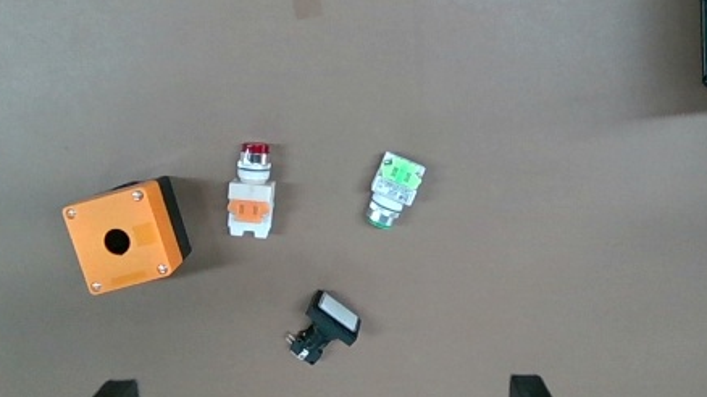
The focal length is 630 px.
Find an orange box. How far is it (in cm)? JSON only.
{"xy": [128, 233], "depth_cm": 50.6}
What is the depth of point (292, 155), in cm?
56.3
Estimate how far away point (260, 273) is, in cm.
57.7
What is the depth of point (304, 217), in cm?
57.1
